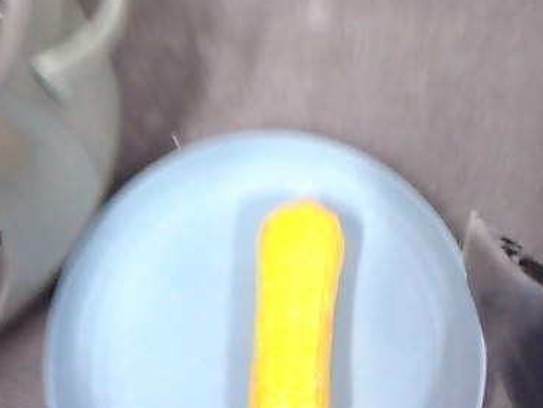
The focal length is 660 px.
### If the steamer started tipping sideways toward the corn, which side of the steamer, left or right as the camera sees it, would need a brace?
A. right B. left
A

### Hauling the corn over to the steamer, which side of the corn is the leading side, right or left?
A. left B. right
A

